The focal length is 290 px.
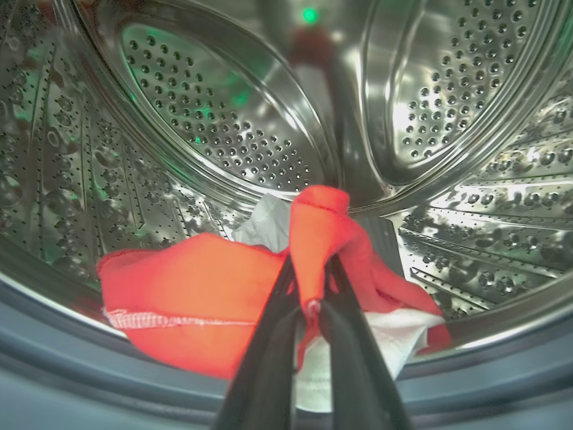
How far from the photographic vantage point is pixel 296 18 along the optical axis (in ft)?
0.930

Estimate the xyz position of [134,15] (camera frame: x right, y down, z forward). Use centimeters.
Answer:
(-15.3, -20.2, 30.9)

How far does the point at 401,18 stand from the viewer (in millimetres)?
270

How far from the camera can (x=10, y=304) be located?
0.131 m

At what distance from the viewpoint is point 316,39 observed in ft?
0.962

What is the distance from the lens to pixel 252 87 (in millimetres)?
338

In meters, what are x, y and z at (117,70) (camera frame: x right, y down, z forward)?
(-0.186, -0.159, 0.339)

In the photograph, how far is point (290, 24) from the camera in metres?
0.288

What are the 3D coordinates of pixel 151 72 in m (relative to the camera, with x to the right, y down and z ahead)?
(-0.148, -0.157, 0.338)

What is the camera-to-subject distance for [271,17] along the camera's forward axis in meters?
0.287

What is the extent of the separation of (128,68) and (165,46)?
0.050 meters

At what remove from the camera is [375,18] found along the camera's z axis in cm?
27.1

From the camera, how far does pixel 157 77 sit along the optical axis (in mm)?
339

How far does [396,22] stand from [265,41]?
13.0 centimetres
